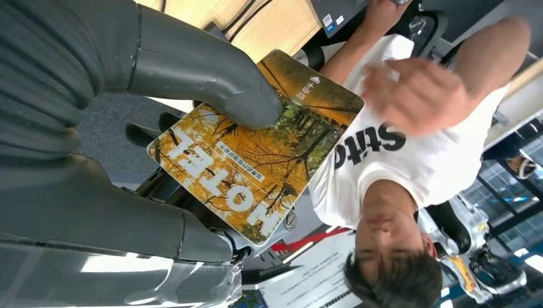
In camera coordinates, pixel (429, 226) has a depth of 5.2 feet.
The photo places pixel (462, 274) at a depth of 4.9 feet.
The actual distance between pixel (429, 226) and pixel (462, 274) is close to 0.9 feet.
